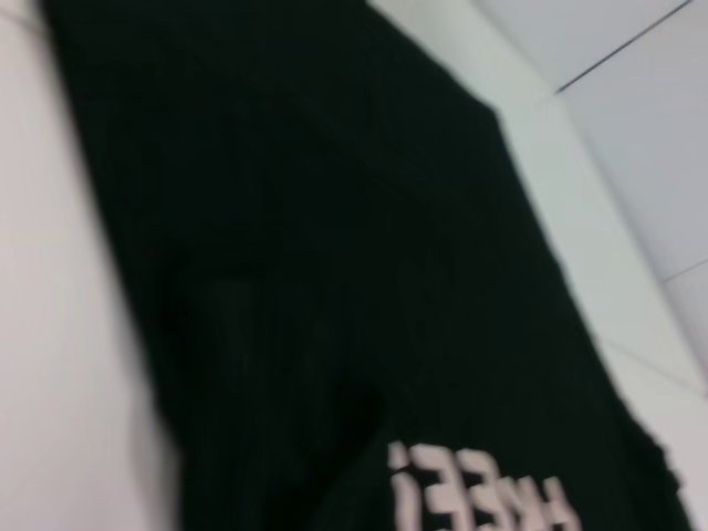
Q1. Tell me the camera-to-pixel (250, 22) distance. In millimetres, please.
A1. 421 millimeters

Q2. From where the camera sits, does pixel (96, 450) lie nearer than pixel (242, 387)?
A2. yes

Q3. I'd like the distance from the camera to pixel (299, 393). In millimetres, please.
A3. 276 millimeters

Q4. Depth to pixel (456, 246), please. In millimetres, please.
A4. 488 millimeters

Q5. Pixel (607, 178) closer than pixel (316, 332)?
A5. no

